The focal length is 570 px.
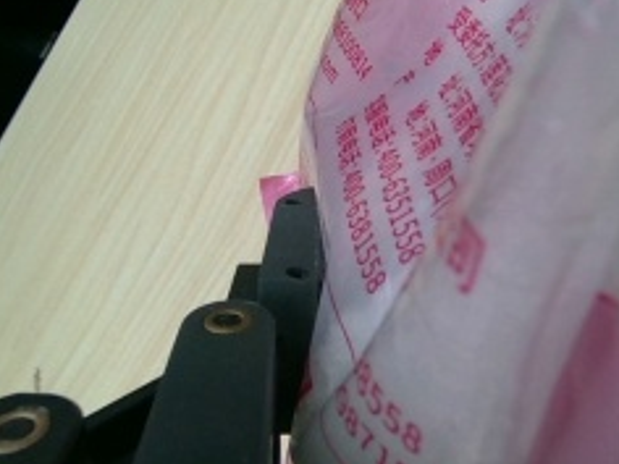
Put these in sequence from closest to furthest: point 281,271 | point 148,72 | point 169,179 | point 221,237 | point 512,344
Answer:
point 512,344 → point 281,271 → point 221,237 → point 169,179 → point 148,72

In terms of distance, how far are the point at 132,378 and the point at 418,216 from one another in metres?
0.194

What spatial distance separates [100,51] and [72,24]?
0.069 m

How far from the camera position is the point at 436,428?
64mm

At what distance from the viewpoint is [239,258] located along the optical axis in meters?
0.224

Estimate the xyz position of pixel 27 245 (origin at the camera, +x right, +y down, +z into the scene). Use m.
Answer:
(-0.169, 0.008, 0.351)

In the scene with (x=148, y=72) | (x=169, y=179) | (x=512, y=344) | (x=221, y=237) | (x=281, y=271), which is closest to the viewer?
(x=512, y=344)

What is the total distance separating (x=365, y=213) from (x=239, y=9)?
219mm

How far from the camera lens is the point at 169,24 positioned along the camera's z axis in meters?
0.322

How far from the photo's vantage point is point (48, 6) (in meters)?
1.788

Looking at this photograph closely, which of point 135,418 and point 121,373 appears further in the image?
point 121,373

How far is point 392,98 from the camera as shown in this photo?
0.326 ft

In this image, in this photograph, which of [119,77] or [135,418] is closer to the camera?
[135,418]

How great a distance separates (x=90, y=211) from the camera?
0.313 meters

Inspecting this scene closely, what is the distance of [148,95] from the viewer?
1.020ft

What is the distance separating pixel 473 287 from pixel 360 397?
0.021 m

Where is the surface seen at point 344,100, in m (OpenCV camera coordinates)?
(0.007, -0.026, 0.112)

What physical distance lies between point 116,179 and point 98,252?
0.131 feet

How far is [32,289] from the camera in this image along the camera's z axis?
328 millimetres

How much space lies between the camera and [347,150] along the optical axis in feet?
0.333

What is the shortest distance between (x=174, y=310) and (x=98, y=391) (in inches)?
2.23

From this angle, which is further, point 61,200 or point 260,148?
point 61,200

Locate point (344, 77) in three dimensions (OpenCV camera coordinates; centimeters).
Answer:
(0.7, -3.1, 11.6)
